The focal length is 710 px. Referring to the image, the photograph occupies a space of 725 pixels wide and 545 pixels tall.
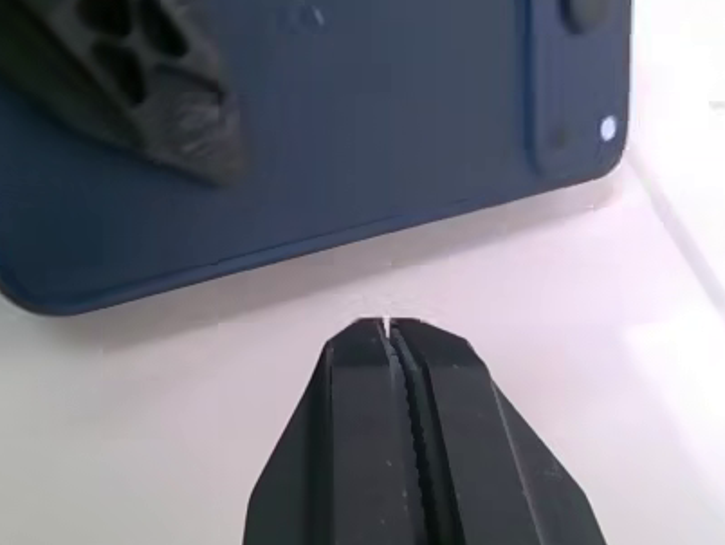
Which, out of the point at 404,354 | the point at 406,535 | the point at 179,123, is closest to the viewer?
the point at 406,535

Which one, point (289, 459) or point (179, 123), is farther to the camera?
point (179, 123)

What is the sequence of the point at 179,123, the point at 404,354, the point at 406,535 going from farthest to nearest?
the point at 179,123 > the point at 404,354 > the point at 406,535

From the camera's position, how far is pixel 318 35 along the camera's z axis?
0.134 m

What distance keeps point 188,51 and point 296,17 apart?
1.14 inches

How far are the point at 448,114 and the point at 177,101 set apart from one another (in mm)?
70

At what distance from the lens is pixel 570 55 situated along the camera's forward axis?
0.179 metres

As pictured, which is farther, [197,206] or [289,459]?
[197,206]

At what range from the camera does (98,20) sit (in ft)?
0.318

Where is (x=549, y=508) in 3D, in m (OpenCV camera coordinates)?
(0.017, 0.021, 0.065)

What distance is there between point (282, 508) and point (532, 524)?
0.072ft

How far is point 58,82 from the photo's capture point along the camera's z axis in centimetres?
10.1

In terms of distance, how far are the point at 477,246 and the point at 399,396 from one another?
0.120m

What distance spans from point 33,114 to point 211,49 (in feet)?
0.096

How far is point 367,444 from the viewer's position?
0.066 m

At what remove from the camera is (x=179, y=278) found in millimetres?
129

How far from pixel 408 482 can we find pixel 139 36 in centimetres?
7.4

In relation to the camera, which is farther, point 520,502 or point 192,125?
point 192,125

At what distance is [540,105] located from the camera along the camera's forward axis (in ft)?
0.581

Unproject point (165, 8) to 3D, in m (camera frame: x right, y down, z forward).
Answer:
(-0.029, -0.038, 0.103)

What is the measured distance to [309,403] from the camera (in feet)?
0.250

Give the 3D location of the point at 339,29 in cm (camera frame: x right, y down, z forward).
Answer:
(-0.4, -4.7, 13.8)

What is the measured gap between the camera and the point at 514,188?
18.2 centimetres
